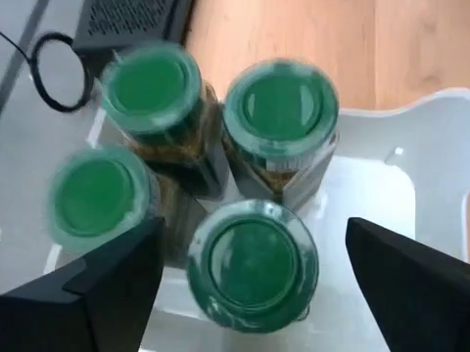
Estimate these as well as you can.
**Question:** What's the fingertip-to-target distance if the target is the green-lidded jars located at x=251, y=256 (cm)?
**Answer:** About 0.9 cm.

